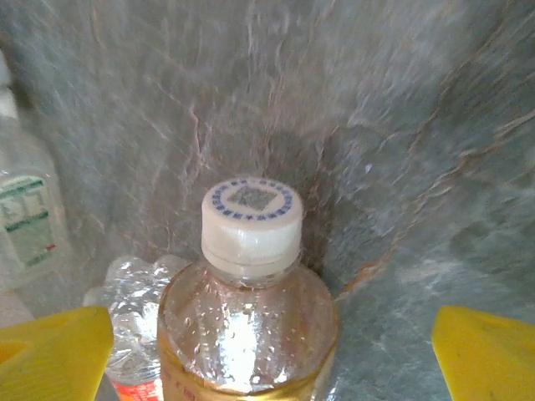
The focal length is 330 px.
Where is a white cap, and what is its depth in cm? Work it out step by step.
Position in the image: (252, 215)
Edges: (202, 227), (300, 227)
Span in pixels = 300 - 202 = 98 px
Real span ≈ 2.8 cm
Distance from the camera = focal length * real span / span in pixels = 330 * 2.8 / 98 = 9.4 cm
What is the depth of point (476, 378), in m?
0.075
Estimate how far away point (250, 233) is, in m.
0.085
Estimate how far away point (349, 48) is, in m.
0.094
